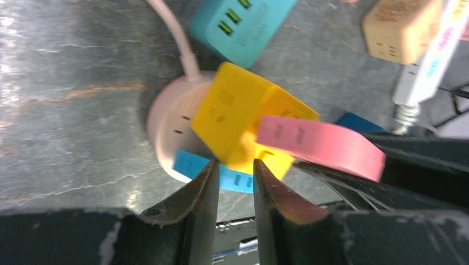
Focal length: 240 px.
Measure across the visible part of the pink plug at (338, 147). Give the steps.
True size ≈ 6.9 cm
Endpoints: (260, 124), (384, 161)
Apparent size = sqrt((384 - 260)^2 + (161 - 124)^2) = 129 px
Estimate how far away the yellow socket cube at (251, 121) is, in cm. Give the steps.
True size ≈ 5.7 cm
Endpoints: (226, 165), (274, 84)
Apparent size = sqrt((274 - 226)^2 + (165 - 84)^2) = 94 px
Depth = focal length * true size / apparent size = 240 * 5.7 / 94 = 14.6 cm
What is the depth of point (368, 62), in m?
0.322
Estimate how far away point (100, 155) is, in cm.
19.3
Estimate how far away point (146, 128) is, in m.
0.201
